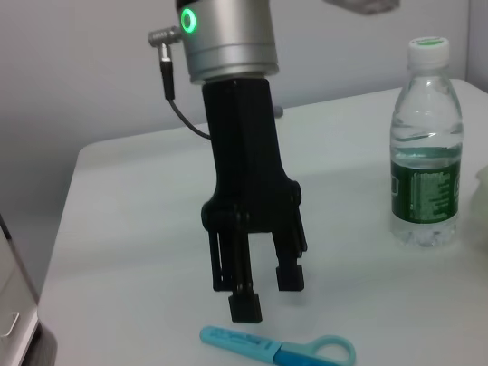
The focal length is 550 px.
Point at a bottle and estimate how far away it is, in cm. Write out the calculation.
Position in the image: (425, 144)
Opposite edges: (426, 37), (426, 245)
Size in pixels = 245 - 37 = 208 px
Actual size ≈ 18.0 cm
Depth = focal length · actual size / size in pixels = 550 · 18.0 / 208 = 47.6 cm
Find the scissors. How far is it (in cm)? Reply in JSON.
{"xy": [282, 350], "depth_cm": 40.7}
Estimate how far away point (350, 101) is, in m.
0.865
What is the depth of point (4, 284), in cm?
161.5
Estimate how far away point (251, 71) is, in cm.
34.7
